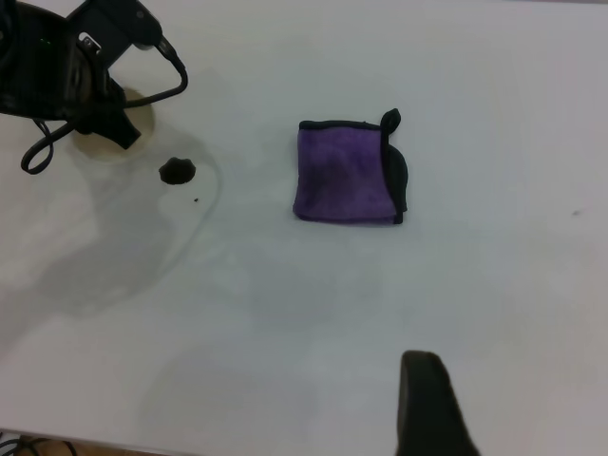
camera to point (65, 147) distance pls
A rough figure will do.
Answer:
Roughly 64 cm.
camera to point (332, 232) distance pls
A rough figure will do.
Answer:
Roughly 56 cm.
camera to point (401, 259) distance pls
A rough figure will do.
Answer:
Roughly 54 cm.
